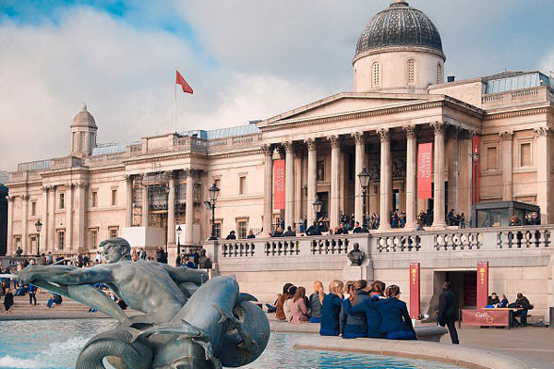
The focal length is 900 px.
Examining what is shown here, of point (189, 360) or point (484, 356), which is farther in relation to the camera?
point (484, 356)

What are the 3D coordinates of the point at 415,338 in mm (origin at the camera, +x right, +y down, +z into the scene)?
(2300, 2545, 14828)

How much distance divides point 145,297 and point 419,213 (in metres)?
45.3

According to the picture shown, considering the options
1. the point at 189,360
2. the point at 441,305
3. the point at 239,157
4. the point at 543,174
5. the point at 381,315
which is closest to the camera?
the point at 189,360

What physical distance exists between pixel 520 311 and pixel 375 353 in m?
14.4

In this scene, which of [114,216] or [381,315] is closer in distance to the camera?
[381,315]

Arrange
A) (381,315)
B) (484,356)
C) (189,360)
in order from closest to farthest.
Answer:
(189,360), (484,356), (381,315)

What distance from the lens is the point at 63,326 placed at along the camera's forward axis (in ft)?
77.4

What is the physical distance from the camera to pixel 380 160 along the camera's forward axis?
56.7m

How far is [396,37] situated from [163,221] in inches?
1063

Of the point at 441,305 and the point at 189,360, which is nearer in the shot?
the point at 189,360

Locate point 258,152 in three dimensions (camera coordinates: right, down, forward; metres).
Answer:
(-1.39, -2.45, 69.00)

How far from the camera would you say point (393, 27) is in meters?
60.1

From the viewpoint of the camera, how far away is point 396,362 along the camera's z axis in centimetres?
1322

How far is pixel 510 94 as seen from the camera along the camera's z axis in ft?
177

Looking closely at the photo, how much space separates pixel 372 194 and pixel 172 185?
19.6 metres

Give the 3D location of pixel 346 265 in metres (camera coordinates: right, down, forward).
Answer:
(2.60, 3.02, 33.47)

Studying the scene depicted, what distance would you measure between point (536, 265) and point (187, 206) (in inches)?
1766

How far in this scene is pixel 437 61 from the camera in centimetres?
6012

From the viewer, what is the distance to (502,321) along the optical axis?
26.0 m

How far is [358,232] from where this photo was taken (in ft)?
116

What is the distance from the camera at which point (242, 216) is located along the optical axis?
231 feet

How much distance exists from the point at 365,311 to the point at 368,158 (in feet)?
149
